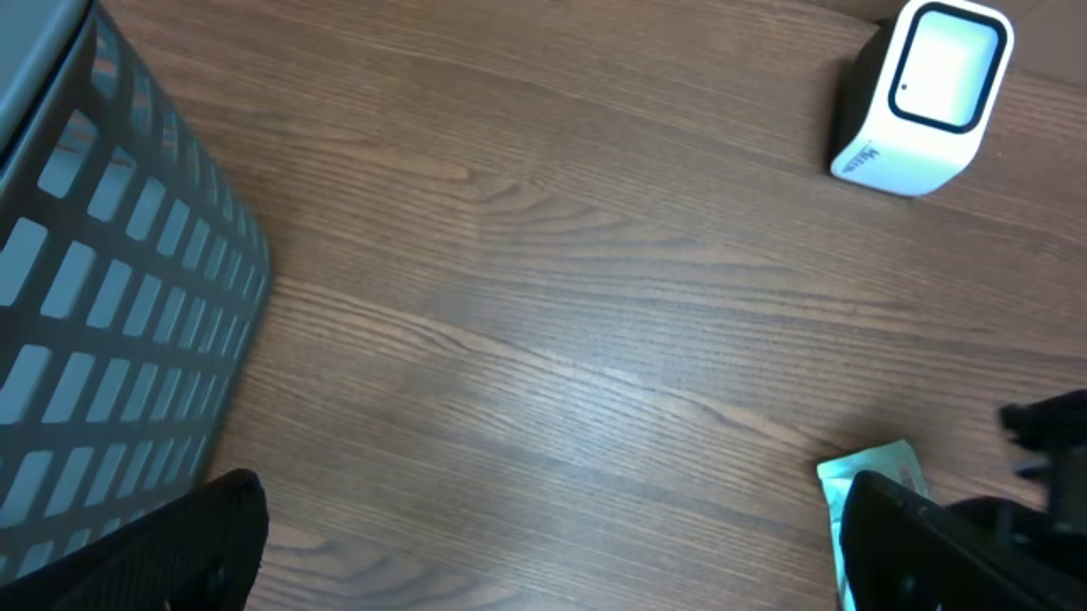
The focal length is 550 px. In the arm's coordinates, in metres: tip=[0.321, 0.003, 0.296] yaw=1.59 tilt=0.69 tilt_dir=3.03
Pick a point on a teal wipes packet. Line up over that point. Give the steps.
Teal wipes packet: at (889, 459)
Where the gripper would land: (494, 452)
Gap right in the image ≈ 0.292 m
Gap up in the image ≈ -0.003 m
Image right, in the arm's axes = (cos(yaw), sin(yaw)) = (cos(1.59), sin(1.59)) = (-0.019, 1.000)
Image up, in the arm's axes = (-sin(yaw), cos(yaw)) = (-1.000, -0.019)
Move = gap right × image right + gap up × image up = 0.292 × (-0.019, 1.000) + (-0.003) × (-1.000, -0.019) = (-0.003, 0.292) m
New position = tip + move = (0.321, 0.003) + (-0.003, 0.292) = (0.318, 0.295) m
Distance to move = √((-0.003)² + 0.292²) = 0.292 m
Lined up to begin with (within 0.02 m)? 0.292 ≥ 0.02, so no
